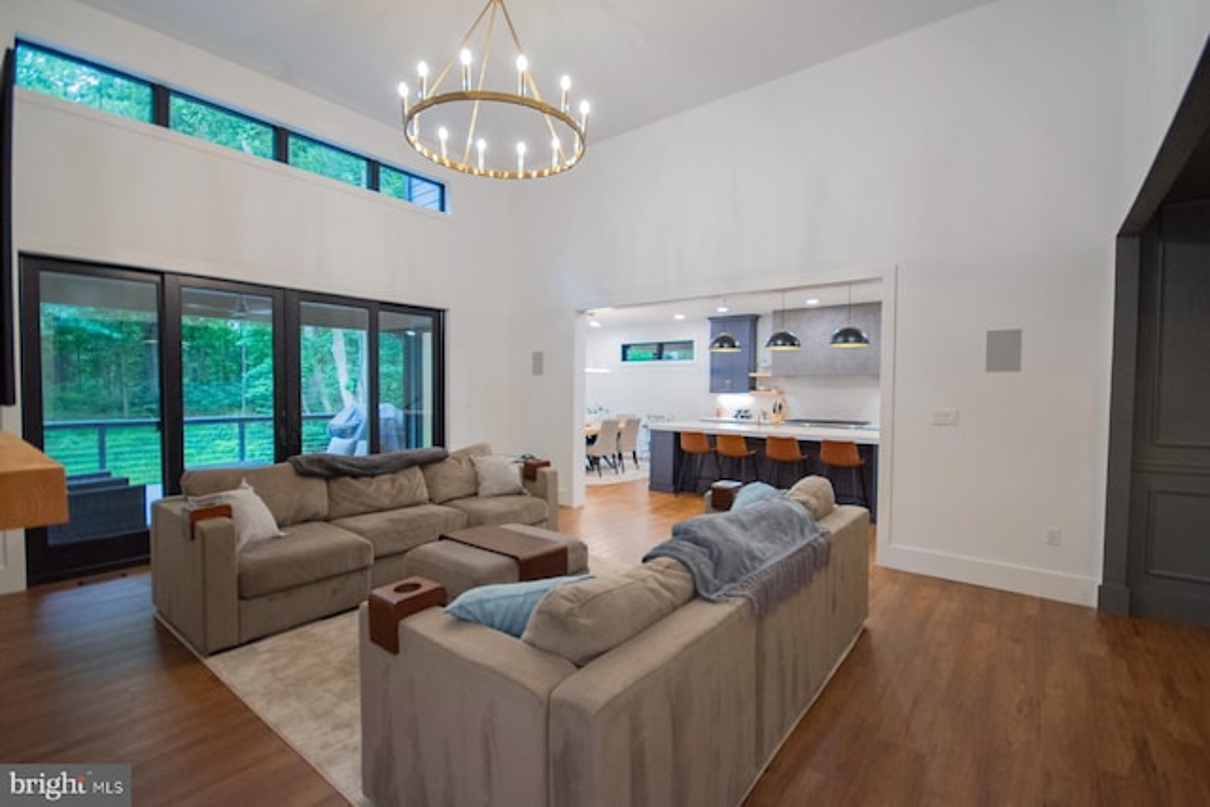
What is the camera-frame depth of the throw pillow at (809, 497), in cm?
290.6
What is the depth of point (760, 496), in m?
2.734
